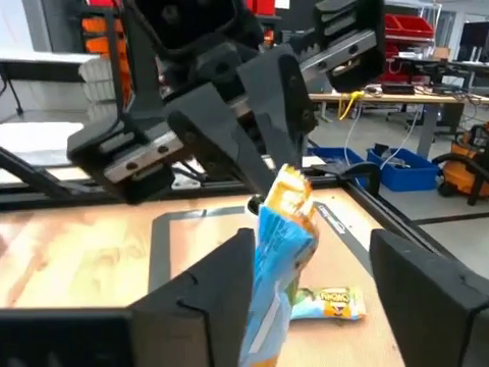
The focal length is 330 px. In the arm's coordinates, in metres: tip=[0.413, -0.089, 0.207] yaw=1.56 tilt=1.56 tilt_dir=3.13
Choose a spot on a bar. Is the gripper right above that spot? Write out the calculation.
Bar: pixel (278, 256)
Going straight down, the gripper lands: below the picture
Error right in the picture: about -0.011 m
Error up in the picture: about 0.009 m
Picture right, in the arm's axes = (cos(yaw), sin(yaw)) = (cos(1.56), sin(1.56)) = (0.011, 1.000)
Picture up, in the arm's axes = (-sin(yaw), cos(yaw)) = (-1.000, 0.011)
Move = error right * picture right + error up * picture up = -0.011 * (0.011, 1.000) + 0.009 * (-1.000, 0.011) = (-0.009, -0.011) m
New position = tip + move = (0.413, -0.089) + (-0.009, -0.011) = (0.404, -0.100) m
Distance to move = sqrt((-0.009)^2 + (-0.011)^2) = 0.014 m
Lined up (within 0.02 m)? 0.014 < 0.02, so yes
